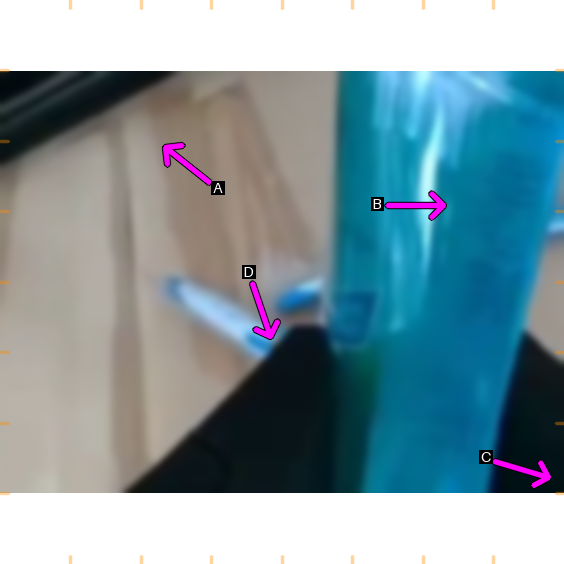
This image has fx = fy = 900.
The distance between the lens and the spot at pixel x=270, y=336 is 35 centimeters.
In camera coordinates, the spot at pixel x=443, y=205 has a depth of 8 centimeters.
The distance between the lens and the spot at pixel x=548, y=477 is 8 centimeters.
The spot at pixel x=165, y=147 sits 45 centimeters from the camera.
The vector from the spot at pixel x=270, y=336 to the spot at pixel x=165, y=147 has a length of 15 centimeters.
